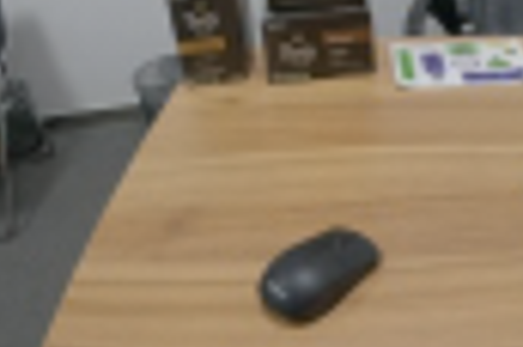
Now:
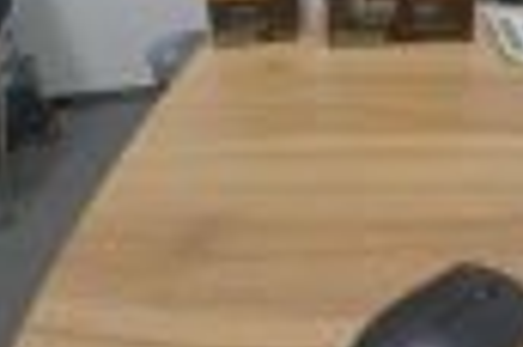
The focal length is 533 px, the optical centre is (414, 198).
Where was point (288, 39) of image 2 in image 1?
[240, 79]
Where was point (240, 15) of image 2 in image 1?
[203, 64]
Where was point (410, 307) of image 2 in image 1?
[297, 250]
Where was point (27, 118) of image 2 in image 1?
[24, 139]
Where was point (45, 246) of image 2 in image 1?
[48, 254]
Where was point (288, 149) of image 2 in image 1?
[237, 162]
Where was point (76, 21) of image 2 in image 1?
[64, 49]
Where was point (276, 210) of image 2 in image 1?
[228, 202]
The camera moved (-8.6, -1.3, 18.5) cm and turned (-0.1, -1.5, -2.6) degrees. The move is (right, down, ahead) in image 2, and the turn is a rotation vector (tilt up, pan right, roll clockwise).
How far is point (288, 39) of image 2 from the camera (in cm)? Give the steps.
Same point in image 1: (240, 79)
Lens distortion: too large to triangulate
Depth by eye ≈ 53.0 cm
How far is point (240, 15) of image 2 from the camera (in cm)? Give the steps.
Same point in image 1: (203, 64)
Lens distortion: too large to triangulate
Depth by eye ≈ 50.6 cm
